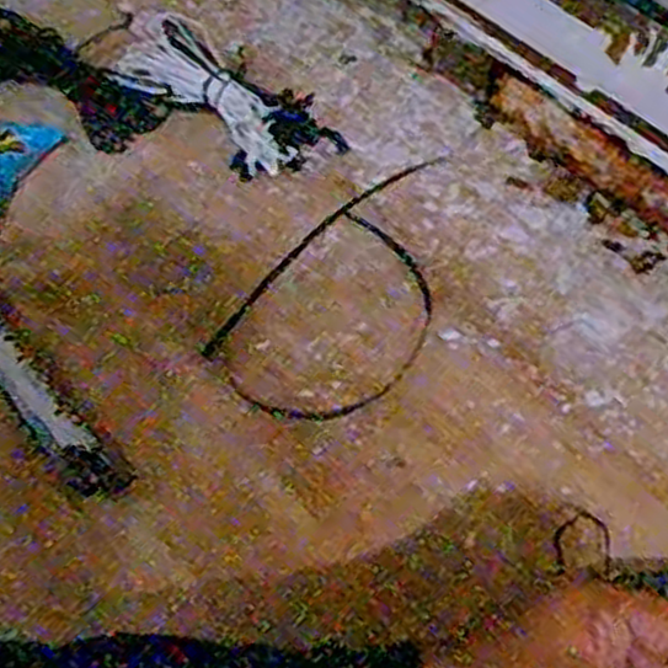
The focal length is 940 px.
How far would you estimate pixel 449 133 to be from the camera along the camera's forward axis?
2.116 feet

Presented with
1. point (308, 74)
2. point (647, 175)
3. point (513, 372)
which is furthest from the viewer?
point (308, 74)

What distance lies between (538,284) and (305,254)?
0.467 feet

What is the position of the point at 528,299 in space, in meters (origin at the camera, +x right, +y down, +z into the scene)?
(0.116, -0.021, 0.563)

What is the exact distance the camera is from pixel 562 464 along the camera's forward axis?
487 mm

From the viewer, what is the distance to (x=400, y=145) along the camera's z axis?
63.3 centimetres

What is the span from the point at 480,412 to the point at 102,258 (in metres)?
0.229

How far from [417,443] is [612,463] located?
10.1cm

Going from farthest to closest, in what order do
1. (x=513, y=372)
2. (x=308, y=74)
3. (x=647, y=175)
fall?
(x=308, y=74), (x=647, y=175), (x=513, y=372)

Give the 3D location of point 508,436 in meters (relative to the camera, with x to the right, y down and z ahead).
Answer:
(0.092, 0.054, 0.497)

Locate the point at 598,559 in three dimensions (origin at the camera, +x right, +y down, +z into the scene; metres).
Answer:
(0.125, 0.106, 0.450)

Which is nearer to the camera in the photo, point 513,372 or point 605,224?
point 513,372

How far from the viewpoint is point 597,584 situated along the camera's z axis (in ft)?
1.447

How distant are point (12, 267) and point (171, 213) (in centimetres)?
10.0

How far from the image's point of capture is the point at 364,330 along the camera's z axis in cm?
53.2

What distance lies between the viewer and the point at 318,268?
1.830 ft

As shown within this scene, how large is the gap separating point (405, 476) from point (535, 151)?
0.888ft

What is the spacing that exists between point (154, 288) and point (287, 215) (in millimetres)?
99

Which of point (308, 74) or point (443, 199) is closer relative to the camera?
point (443, 199)

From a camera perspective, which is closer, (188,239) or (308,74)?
(188,239)

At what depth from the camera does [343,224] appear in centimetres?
58.4

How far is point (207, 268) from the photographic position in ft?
1.786

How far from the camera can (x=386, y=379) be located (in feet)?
1.681
